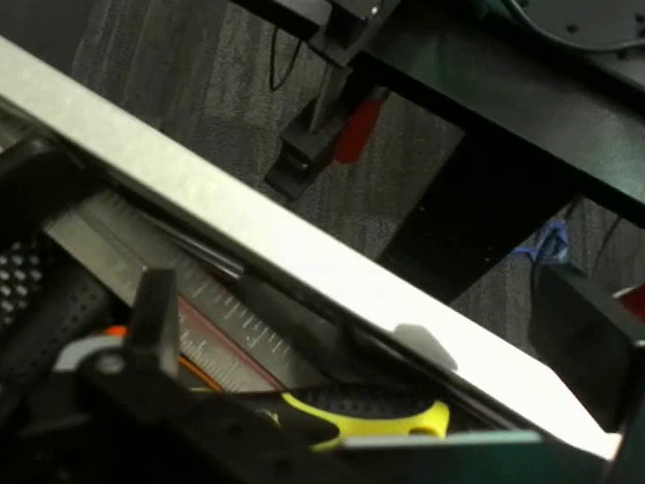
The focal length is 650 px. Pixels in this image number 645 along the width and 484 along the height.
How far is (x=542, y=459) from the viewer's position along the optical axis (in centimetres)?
9.1

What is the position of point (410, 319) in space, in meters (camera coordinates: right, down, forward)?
(0.034, 0.030, 0.253)

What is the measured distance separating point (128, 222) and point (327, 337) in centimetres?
9.9

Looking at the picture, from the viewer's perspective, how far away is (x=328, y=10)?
346mm

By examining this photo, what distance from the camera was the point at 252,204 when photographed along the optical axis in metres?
0.265

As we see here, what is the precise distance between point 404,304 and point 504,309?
3.323 ft

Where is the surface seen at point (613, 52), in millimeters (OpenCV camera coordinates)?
(155, -101, 367)

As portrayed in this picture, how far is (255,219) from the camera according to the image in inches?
10.31

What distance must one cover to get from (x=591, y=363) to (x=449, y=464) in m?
0.064

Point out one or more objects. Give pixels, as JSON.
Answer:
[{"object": "yellow-black handle", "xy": [396, 423]}]

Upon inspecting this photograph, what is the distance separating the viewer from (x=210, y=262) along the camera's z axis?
27.5 centimetres

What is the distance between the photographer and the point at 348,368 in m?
0.268

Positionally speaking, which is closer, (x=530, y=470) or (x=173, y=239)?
(x=530, y=470)

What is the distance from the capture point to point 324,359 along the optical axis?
0.882 ft

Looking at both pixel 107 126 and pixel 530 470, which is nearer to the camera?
pixel 530 470

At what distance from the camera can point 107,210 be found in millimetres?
276

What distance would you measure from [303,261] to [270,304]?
28mm

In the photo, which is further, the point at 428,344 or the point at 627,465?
the point at 428,344
